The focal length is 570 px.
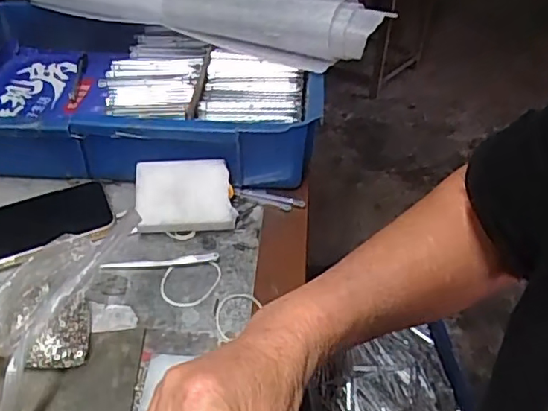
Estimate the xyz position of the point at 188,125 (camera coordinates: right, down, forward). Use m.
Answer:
(-0.073, -0.068, 0.472)

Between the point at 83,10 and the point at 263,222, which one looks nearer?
the point at 263,222

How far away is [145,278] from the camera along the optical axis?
0.448m

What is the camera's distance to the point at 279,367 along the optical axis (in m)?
0.286

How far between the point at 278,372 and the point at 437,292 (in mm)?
124

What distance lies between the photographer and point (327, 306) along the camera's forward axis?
32.2 cm

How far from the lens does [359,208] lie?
1.443 metres

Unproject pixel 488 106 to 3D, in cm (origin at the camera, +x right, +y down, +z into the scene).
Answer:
(65.9, -30.7, 182.2)

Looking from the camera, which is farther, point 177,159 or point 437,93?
point 437,93

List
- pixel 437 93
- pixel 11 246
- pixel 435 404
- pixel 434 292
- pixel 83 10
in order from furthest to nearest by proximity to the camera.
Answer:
pixel 437 93
pixel 435 404
pixel 83 10
pixel 11 246
pixel 434 292

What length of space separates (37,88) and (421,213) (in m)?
0.499

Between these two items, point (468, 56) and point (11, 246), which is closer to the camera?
point (11, 246)

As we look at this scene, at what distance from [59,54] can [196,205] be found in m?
0.365

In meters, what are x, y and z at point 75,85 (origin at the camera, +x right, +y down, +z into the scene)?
(-0.239, -0.145, 0.658)

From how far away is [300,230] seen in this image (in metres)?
0.486

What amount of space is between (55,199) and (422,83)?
4.993ft

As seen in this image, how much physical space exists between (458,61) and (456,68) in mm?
33

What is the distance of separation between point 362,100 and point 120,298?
4.598 feet

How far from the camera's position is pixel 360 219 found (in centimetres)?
141.2

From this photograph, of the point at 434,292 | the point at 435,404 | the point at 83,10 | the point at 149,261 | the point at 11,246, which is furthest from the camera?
the point at 435,404

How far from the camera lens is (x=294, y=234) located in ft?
1.583

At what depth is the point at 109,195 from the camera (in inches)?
20.60

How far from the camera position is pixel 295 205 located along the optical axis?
50.5cm
